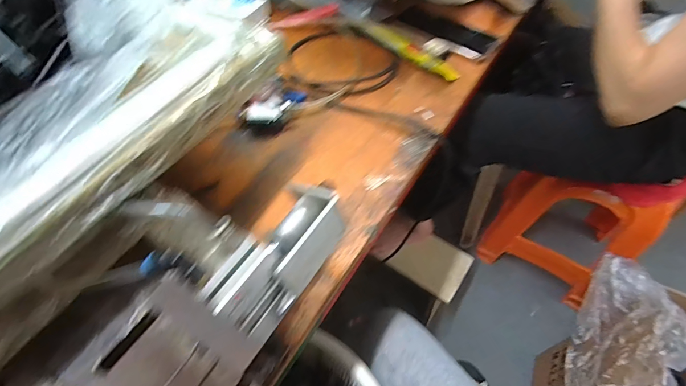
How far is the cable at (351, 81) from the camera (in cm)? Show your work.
Edge pixels: (286, 60), (400, 66)
Physical size ~ 16.6 cm
Size in the image = sqrt((400 - 286)**2 + (66 - 60)**2) = 114 px
Focal length ~ 360 px
Depth = focal length * physical size / size in the image = 360 * 16.6 / 114 = 52.4 cm
